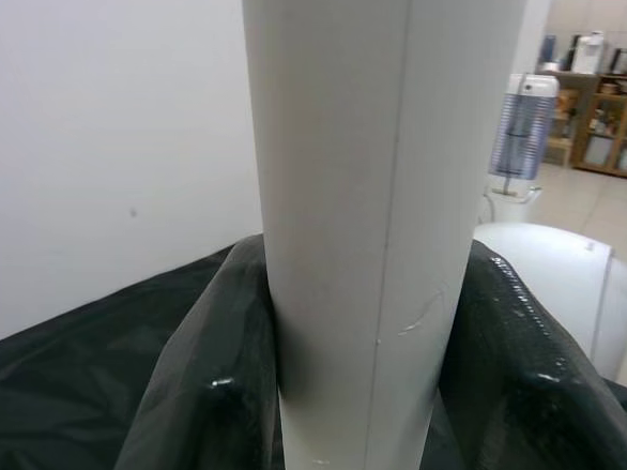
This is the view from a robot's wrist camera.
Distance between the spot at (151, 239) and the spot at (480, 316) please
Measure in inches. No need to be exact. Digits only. 22
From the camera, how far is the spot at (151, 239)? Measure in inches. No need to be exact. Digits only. 23
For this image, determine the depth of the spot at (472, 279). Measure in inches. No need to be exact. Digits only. 3
